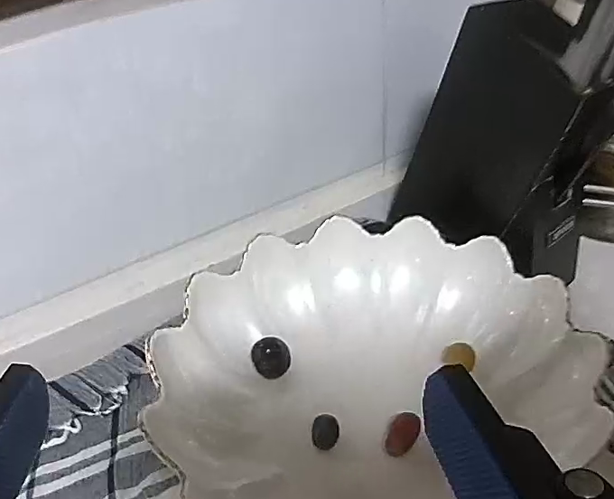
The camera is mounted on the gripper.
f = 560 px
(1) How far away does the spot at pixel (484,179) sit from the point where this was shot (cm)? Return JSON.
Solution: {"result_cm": 40.4}
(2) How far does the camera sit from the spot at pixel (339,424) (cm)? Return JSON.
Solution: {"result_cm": 35.5}
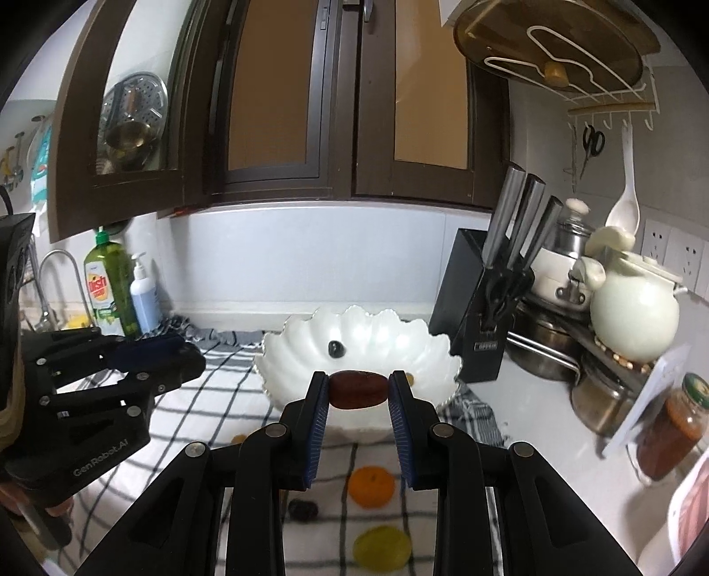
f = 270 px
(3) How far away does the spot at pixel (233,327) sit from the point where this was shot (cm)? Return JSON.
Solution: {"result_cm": 52.8}
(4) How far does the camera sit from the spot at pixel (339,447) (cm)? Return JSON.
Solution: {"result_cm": 29.6}
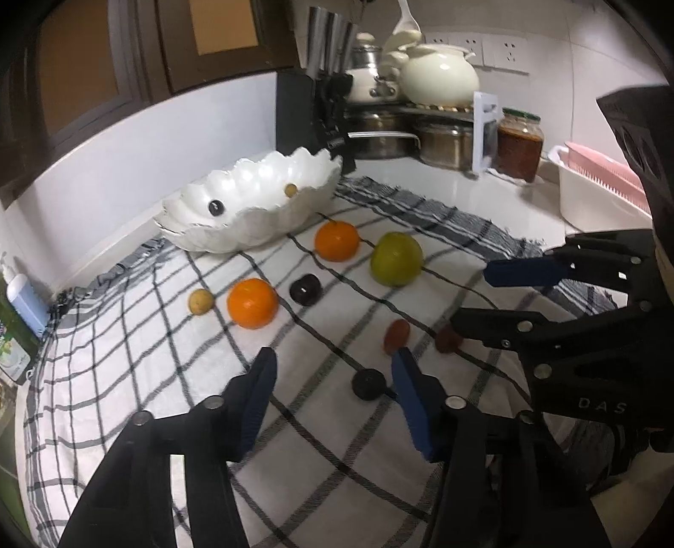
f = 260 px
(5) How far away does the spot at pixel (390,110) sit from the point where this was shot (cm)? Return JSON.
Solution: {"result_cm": 44.8}
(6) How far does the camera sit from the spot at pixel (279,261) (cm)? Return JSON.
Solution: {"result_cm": 29.1}
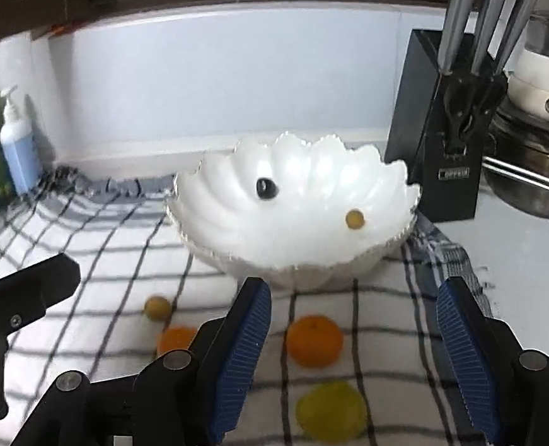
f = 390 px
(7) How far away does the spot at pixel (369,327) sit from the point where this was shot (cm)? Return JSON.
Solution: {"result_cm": 34.3}
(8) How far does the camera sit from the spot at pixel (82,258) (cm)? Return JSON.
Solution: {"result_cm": 45.1}
